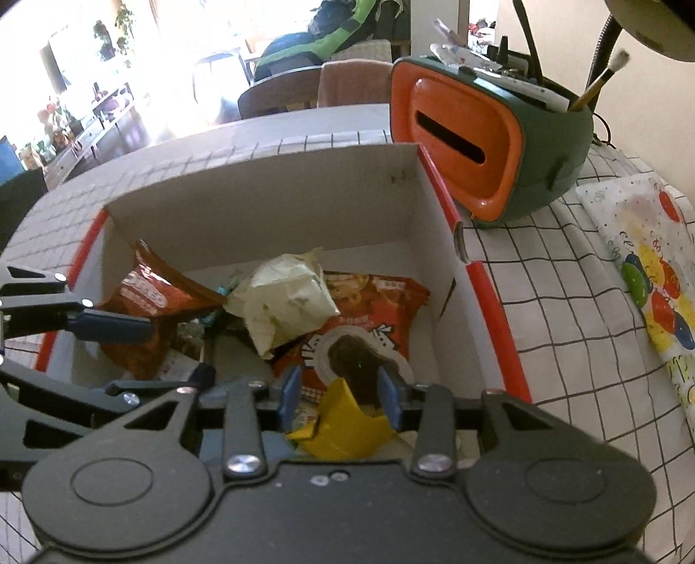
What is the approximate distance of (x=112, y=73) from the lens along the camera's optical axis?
249.2 cm

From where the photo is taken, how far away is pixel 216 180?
230 millimetres

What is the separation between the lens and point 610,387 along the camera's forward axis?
19.7cm

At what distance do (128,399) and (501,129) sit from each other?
29.7 centimetres

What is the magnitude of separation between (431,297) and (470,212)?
0.144 meters

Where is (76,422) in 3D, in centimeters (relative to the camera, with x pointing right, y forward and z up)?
(-9.7, 8.2, -4.6)

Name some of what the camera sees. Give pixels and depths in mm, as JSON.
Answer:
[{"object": "yellow packet", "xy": [343, 427], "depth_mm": 173}]

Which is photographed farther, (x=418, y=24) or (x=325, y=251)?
(x=418, y=24)

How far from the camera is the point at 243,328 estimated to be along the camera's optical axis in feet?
0.761

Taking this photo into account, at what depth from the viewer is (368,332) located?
21.4 centimetres

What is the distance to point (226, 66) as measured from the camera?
2.776 meters

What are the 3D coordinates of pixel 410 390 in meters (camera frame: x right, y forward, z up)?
(0.022, 0.098, -0.030)

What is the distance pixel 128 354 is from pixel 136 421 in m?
0.145

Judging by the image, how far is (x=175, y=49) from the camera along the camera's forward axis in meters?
2.914

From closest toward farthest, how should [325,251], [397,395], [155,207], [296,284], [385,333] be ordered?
[397,395] → [296,284] → [385,333] → [155,207] → [325,251]

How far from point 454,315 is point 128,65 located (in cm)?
485.0

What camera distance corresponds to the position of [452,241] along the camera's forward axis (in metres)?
0.173
